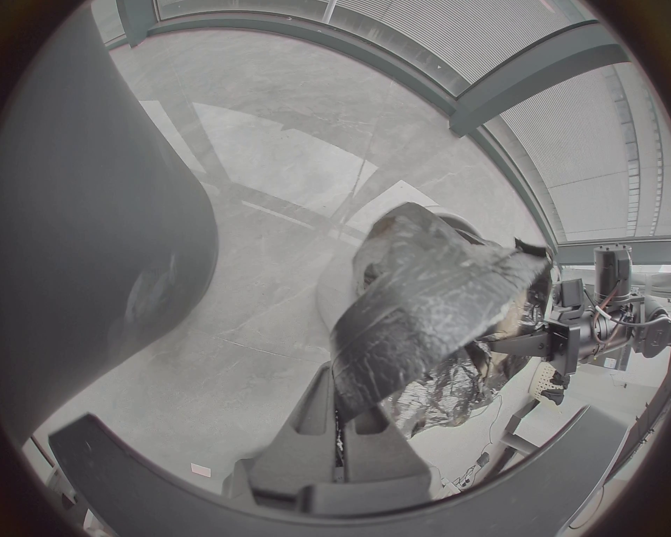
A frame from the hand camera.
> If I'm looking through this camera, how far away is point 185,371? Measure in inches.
10.7 inches
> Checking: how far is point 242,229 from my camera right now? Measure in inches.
12.5 inches
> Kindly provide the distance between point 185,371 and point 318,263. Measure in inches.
14.2 inches
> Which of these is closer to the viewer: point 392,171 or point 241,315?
Point 241,315
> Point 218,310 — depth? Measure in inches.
11.8 inches
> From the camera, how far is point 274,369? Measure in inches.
12.9 inches
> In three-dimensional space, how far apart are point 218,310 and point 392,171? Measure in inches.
20.0 inches
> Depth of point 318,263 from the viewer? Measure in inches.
14.2 inches
